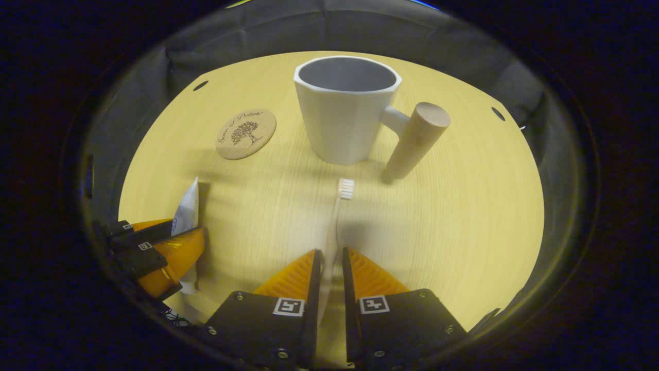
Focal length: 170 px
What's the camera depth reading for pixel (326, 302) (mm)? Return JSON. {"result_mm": 130}
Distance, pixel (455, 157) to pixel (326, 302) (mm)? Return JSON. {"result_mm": 258}
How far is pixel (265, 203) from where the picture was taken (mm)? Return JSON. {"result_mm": 167}
